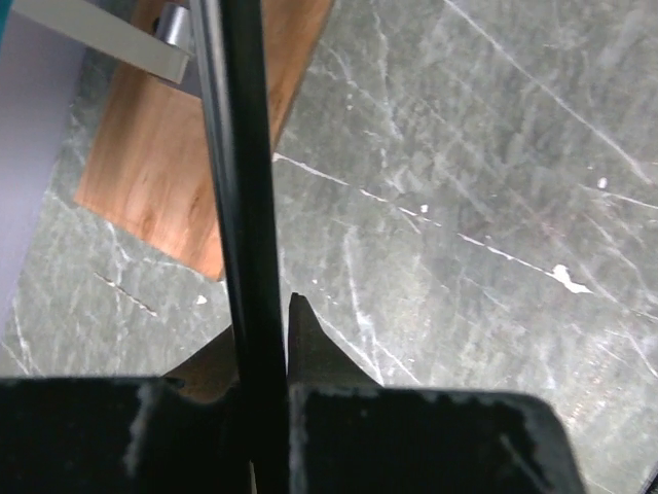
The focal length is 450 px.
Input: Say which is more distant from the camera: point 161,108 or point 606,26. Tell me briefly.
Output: Of point 161,108 and point 606,26, the one with the larger depth is point 161,108.
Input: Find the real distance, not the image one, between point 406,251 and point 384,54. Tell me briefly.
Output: The Euclidean distance from point 406,251 to point 384,54 measures 18.7 centimeters.
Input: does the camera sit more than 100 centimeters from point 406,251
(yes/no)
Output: no
